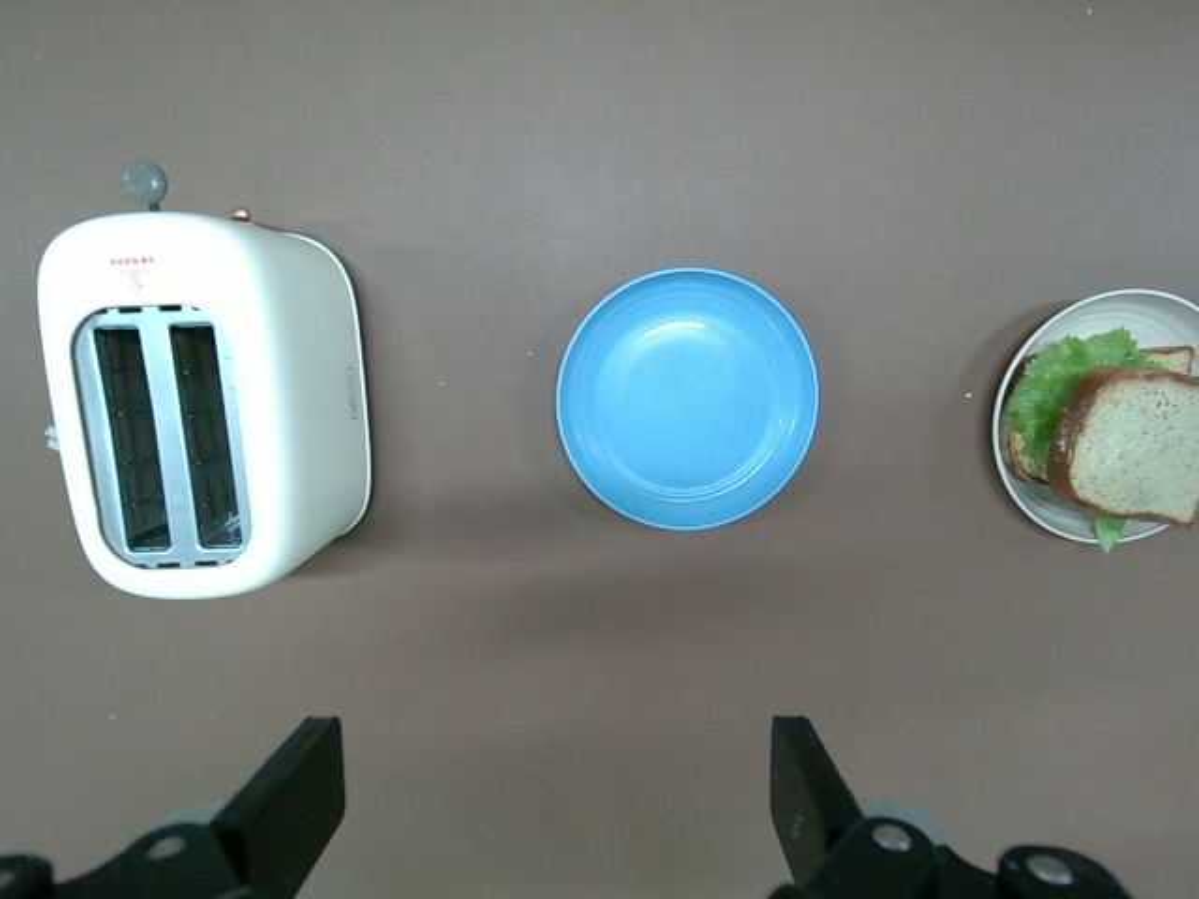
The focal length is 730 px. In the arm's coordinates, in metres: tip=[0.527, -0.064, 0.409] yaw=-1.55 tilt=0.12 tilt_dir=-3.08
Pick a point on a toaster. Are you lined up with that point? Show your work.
Toaster: at (201, 338)
Going straight down, the gripper lands at: (588, 430)
Gap right in the image ≈ -0.223 m
Gap up in the image ≈ 0.083 m
Image right, in the arm's axes = (cos(yaw), sin(yaw)) = (cos(-1.55), sin(-1.55)) = (0.021, -1.000)
Image up, in the arm's axes = (-sin(yaw), cos(yaw)) = (1.000, 0.021)
Move = gap right × image right + gap up × image up = -0.223 × (0.021, -1.000) + 0.083 × (1.000, 0.021) = (0.078, 0.225) m
New position = tip + move = (0.527, -0.064) + (0.078, 0.225) = (0.605, 0.161) m
Length of the move = √(0.078² + 0.225²) = 0.238 m
Lined up (within 0.02 m)? 0.238 ≥ 0.02, so no
